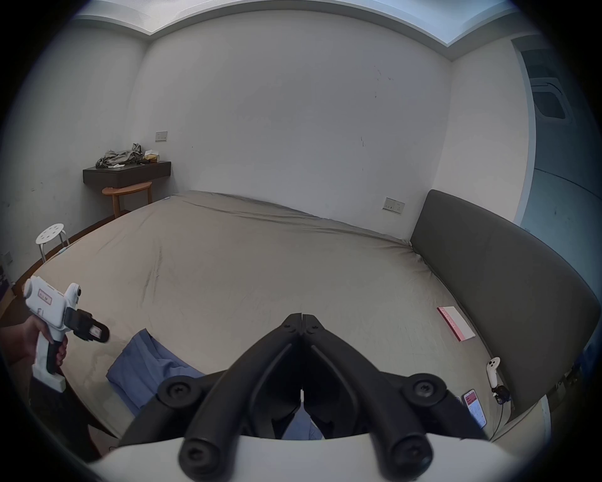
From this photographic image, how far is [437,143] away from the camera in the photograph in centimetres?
101.7

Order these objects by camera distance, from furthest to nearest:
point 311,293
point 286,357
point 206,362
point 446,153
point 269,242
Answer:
point 446,153 → point 269,242 → point 311,293 → point 206,362 → point 286,357

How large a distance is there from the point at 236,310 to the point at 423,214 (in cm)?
144.2

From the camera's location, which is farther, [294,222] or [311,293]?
[294,222]

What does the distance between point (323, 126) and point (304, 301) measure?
116.3 cm

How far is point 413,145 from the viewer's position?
3.502ft

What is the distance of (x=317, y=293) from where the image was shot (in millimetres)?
600

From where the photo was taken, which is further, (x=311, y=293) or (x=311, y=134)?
(x=311, y=134)

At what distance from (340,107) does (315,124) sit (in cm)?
23.2

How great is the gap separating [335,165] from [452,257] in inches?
39.74

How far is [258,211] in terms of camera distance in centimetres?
118.8

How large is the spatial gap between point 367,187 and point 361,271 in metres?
0.757

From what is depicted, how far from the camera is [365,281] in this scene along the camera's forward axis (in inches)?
28.40

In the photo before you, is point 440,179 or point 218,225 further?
point 440,179

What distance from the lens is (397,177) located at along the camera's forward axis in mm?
1194

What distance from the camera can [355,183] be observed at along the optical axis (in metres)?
1.257

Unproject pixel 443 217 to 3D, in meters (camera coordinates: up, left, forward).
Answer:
(0.162, -0.968, 0.951)

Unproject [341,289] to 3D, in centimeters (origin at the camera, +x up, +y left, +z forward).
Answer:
(-18.0, -15.6, 64.7)

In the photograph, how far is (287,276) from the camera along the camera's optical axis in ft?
2.129

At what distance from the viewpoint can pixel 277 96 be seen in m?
1.025

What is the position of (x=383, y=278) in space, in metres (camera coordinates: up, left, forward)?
(-0.175, -0.389, 0.772)

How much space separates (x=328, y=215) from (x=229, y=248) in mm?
874

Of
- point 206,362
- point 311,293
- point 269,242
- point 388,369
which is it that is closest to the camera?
point 206,362
